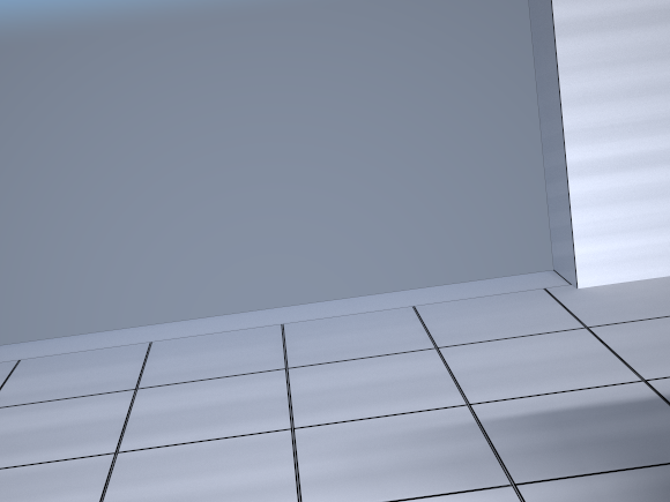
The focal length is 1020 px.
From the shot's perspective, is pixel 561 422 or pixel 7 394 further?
pixel 7 394

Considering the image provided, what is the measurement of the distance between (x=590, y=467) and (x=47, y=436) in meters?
1.89

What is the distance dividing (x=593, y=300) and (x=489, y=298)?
1.51ft

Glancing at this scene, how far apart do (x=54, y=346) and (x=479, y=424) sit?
2.26m

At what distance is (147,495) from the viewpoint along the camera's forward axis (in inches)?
123

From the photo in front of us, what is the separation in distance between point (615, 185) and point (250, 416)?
200cm

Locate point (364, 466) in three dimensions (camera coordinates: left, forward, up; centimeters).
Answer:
(-9, 316, -65)

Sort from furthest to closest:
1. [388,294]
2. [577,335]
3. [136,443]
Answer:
[388,294], [577,335], [136,443]

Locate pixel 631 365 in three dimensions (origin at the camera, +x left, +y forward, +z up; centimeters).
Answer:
(-105, 371, -40)

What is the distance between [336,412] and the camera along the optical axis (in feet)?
11.8

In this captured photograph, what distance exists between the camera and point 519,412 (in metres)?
3.43

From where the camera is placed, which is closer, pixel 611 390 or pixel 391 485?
pixel 391 485

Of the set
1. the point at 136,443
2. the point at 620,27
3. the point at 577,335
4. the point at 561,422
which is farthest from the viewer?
the point at 620,27

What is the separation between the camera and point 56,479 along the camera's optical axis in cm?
332

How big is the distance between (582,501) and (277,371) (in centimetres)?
155

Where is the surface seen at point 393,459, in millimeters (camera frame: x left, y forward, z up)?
(-176, 3188, -637)

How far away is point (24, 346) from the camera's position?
4.81 metres

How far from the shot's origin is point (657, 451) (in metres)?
3.05

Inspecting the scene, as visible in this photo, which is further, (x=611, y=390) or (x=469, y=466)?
(x=611, y=390)

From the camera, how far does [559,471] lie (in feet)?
9.84

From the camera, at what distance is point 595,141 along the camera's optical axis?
4521mm

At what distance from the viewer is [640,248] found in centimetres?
465

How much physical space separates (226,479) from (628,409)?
130 centimetres
